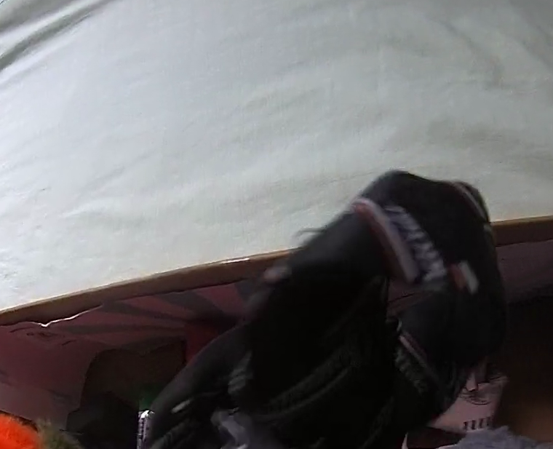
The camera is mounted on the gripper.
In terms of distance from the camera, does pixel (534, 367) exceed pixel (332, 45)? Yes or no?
No
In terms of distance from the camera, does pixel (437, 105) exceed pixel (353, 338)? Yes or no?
Yes
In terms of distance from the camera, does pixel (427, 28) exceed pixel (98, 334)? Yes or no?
Yes
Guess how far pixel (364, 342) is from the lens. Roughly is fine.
3 inches
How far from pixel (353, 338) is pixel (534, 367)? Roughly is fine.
7 inches
